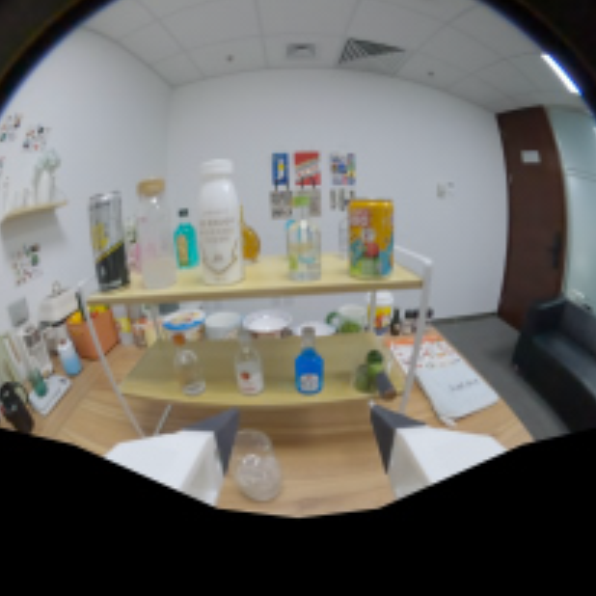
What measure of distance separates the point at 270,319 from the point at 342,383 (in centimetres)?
45.5

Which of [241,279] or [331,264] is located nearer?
[241,279]

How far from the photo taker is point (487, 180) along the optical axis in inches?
73.85

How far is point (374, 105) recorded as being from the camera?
166.3 cm

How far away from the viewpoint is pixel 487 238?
2089mm

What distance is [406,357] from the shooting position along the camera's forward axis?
26.71 inches

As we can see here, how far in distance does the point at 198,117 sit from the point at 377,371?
7.725 feet

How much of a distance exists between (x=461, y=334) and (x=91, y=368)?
281.3 cm

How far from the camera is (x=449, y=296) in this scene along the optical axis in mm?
2295

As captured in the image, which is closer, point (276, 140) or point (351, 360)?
point (351, 360)

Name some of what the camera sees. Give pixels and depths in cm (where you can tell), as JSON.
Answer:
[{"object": "wooden table", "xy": [337, 473], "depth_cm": 35.6}, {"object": "dark can", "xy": [108, 241], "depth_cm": 26.5}, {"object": "tall white bottle", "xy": [221, 224], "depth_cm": 26.5}, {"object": "clear glass", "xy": [256, 467]}, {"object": "small clear bottle", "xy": [305, 247]}, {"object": "blue-labelled bottle", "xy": [308, 365], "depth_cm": 33.3}]

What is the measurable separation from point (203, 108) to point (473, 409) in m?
2.563

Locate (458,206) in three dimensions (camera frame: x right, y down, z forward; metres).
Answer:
(1.568, -0.879, 1.983)

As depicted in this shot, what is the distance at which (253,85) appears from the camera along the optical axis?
1.573 meters

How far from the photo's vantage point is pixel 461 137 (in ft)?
5.671

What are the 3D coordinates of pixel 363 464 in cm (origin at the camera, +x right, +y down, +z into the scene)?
(11.5, 29.8, 36.8)

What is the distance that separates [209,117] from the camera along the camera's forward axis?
166.2 cm

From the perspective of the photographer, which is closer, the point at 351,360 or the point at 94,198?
the point at 94,198
